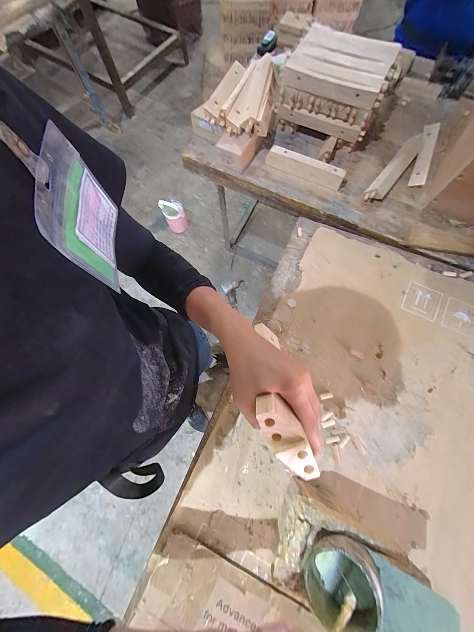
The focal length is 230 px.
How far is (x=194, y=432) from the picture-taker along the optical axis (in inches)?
46.89

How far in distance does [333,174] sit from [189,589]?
38.41 inches

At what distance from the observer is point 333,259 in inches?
23.37

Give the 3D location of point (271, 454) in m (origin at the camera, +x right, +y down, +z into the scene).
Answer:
(0.073, 0.289, 0.481)

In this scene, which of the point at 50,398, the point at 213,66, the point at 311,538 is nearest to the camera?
the point at 50,398

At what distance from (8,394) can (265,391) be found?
7.90 inches

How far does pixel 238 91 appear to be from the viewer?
2.176 ft

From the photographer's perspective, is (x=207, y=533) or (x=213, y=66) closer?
(x=207, y=533)

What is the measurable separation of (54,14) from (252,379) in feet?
7.105

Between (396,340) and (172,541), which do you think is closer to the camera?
(172,541)

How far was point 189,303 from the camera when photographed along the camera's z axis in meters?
0.306

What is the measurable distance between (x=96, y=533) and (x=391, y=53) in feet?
6.779

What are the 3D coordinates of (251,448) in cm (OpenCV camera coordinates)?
(3.1, 28.1, 48.8)

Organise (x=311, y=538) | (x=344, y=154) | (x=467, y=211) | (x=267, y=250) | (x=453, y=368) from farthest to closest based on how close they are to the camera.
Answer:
(x=267, y=250), (x=344, y=154), (x=467, y=211), (x=453, y=368), (x=311, y=538)

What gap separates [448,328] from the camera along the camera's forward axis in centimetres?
54.2

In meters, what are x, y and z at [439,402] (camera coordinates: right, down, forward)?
(0.438, 0.188, 0.499)

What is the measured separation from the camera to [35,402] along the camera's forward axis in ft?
0.530

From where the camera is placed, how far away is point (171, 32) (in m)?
1.797

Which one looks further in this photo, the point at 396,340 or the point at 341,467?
the point at 396,340

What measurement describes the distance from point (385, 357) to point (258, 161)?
658mm

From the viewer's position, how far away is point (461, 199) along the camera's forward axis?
0.574 meters

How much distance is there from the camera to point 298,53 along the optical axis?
0.611 metres

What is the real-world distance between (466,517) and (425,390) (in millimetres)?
233
